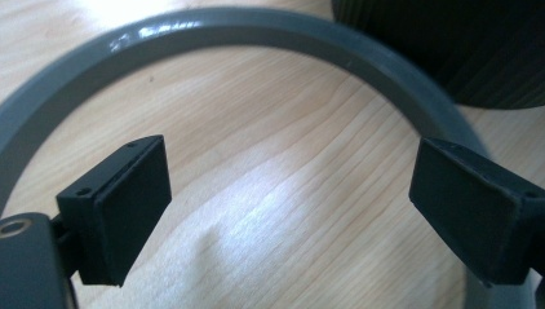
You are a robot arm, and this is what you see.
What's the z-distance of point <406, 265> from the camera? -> 13.0 cm
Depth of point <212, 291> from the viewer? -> 12.2 cm
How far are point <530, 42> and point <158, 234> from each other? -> 19.7 cm
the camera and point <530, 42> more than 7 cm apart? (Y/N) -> Y
